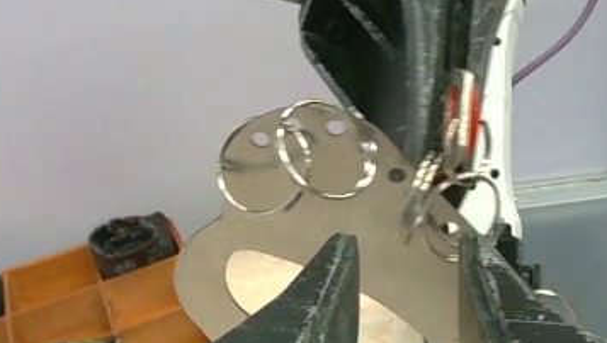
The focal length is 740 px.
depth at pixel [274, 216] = 0.176 metres
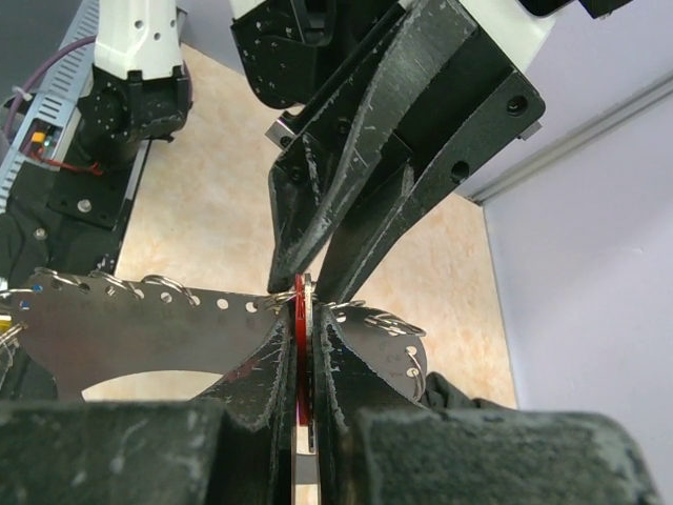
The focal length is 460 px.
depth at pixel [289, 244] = 0.163 metres
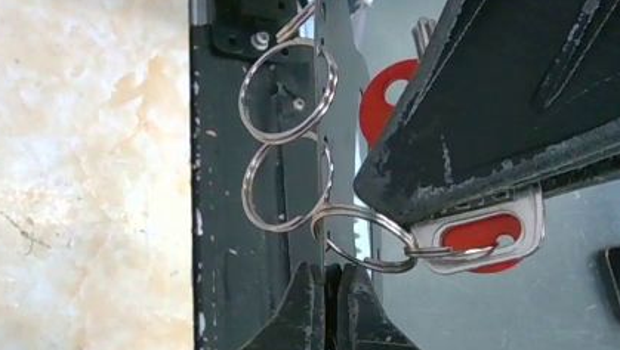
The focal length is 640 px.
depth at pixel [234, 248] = 0.411 metres
